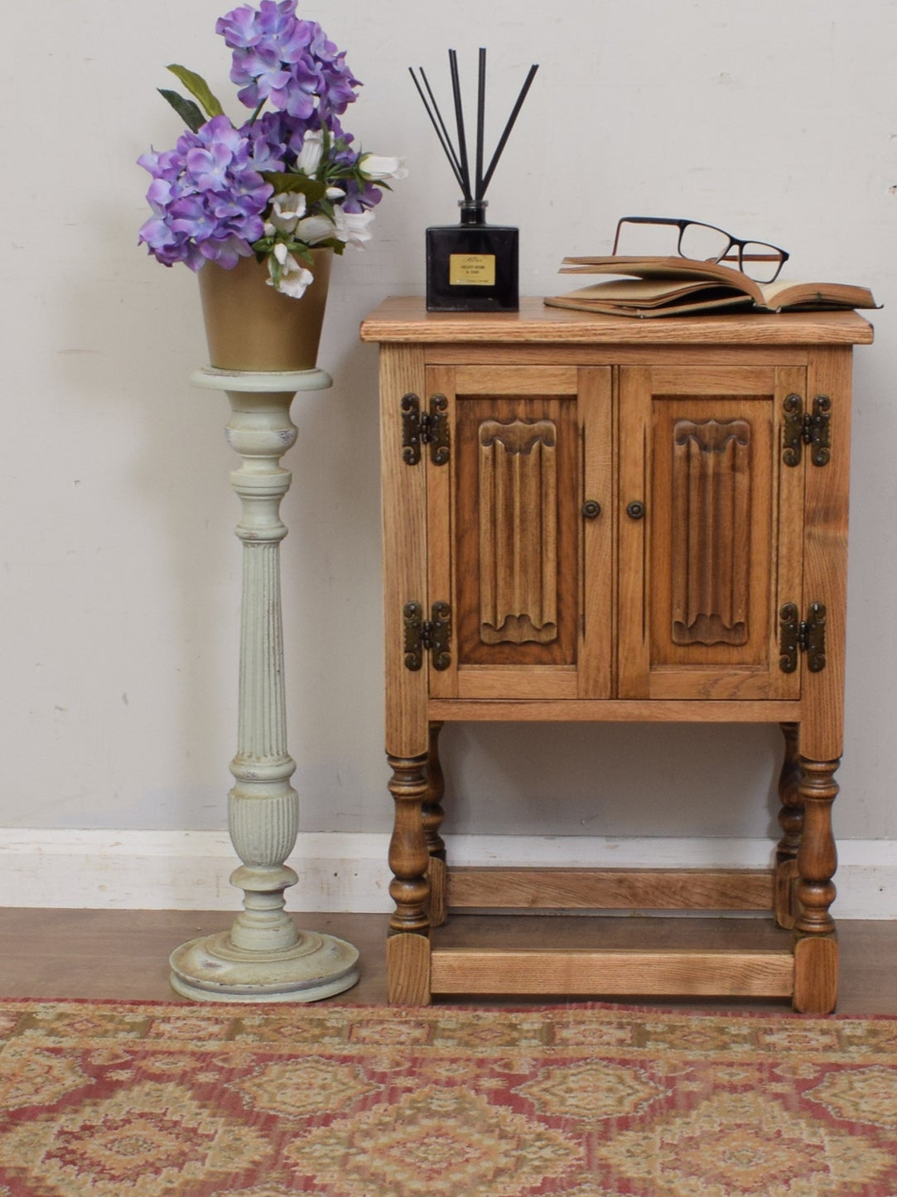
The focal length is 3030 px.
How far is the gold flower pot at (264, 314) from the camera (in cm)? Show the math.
Edge pixels: (199, 290), (328, 290)
True span ≈ 19.5 cm
Apparent span = 328 - 199 = 129 px
Depth = focal length × true span / apparent span = 3030 × 19.5 / 129 = 458.0 cm
